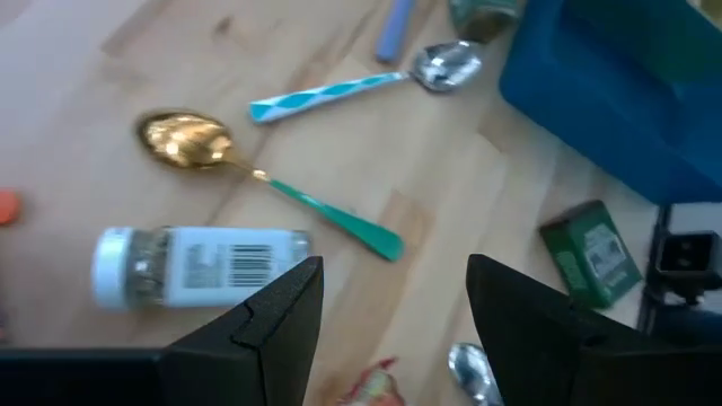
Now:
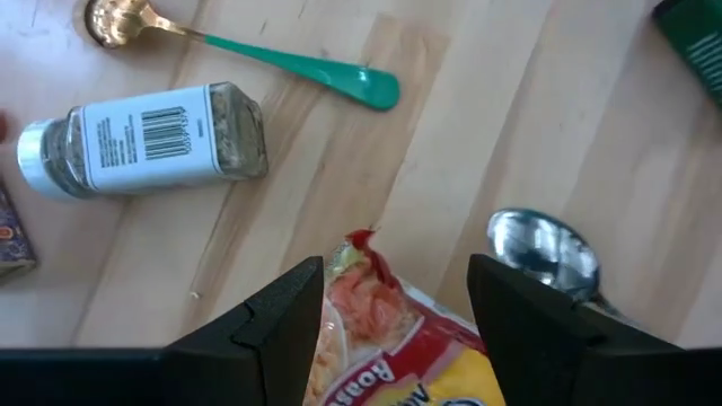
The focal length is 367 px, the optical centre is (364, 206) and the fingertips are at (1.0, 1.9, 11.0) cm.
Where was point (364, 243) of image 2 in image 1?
[388, 369]
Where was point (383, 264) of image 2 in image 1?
[396, 385]
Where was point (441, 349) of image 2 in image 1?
out of view
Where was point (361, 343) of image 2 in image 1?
out of view
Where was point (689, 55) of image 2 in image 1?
[556, 257]
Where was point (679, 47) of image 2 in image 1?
[552, 252]
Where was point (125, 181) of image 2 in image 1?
[203, 301]
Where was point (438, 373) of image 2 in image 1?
out of view
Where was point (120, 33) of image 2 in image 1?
[181, 153]
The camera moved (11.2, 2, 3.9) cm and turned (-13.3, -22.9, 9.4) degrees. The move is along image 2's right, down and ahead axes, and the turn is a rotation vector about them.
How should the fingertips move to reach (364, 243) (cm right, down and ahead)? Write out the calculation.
In image 1: (388, 369)
Lens distortion: small
With the camera's turn undone = (388, 369) rotated by (13.3, 22.9, -9.4) degrees = (562, 269)
Disparity in x = 562 - 364 = 198 px
Pixels from centre = 562 - 364 = 198 px
Depth = (focal length * move right - pixels from centre * move ahead) / disparity = (367 * 11.2 - 198 * 3.9) / 198 = (4110.4 - 772.2) / 198 = 3338.2 / 198 = 16.9 cm
Right of the camera = (x - centre x) * depth / focal length = (364 - 364) * 16.9 / 367 = 0.0 cm
Down from the camera = (y - centre y) * depth / focal length = (243 - 206) * 16.9 / 367 = 1.7 cm
From the fingertips = (right, down, depth) - fingertips = (0.0, 1.7, 16.9) - (1.0, 1.9, 11.0) = (-1.0, -0.2, 5.9) cm
Would closing now pinch that exact spot? no
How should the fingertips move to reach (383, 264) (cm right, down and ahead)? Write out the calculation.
In image 1: (396, 385)
Lens distortion: small
With the camera's turn undone = (396, 385) rotated by (13.3, 22.9, -9.4) degrees = (573, 284)
Disparity in x = 573 - 383 = 190 px
Pixels from centre = 573 - 364 = 209 px
Depth = (focal length * move right - pixels from centre * move ahead) / disparity = (367 * 11.2 - 209 * 3.9) / 190 = (4110.4 - 815.1) / 190 = 3295.3 / 190 = 17.3 cm
Right of the camera = (x - centre x) * depth / focal length = (383 - 364) * 17.3 / 367 = 0.9 cm
Down from the camera = (y - centre y) * depth / focal length = (264 - 206) * 17.3 / 367 = 2.7 cm
From the fingertips = (right, down, depth) - fingertips = (0.9, 2.7, 17.3) - (1.0, 1.9, 11.0) = (-0.1, 0.8, 6.3) cm
Would closing now pinch that exact spot? no
